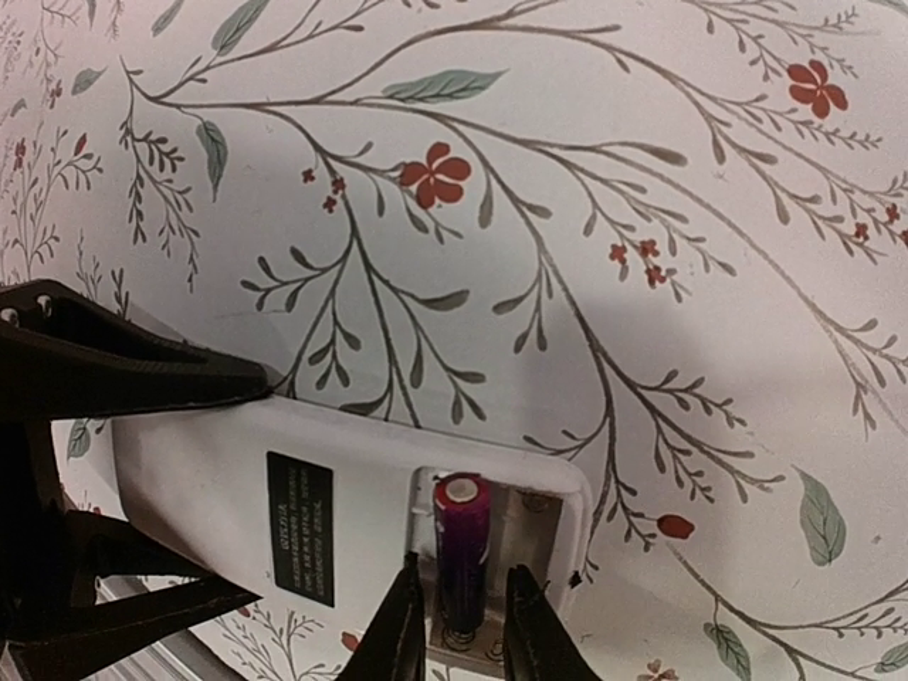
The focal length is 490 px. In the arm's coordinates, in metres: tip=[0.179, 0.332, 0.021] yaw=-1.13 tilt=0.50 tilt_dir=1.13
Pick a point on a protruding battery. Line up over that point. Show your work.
Protruding battery: pixel (461, 493)
Where the gripper would land: (462, 585)
Gap right in the picture: about 0.005 m
Gap up in the picture: about 0.027 m
Picture right, in the arm's axes = (cos(yaw), sin(yaw)) = (cos(-1.13), sin(-1.13)) = (0.427, -0.904)
Picture up, in the arm's axes = (-sin(yaw), cos(yaw)) = (0.904, 0.427)
Move = gap right * picture right + gap up * picture up = 0.005 * (0.427, -0.904) + 0.027 * (0.904, 0.427) = (0.027, 0.007) m
Goal = tip + move = (0.179, 0.332) + (0.027, 0.007) = (0.206, 0.339) m
Distance to move = sqrt(0.027^2 + 0.007^2) = 0.028 m
Already lined up (within 0.02 m)? 0.028 >= 0.02, so no
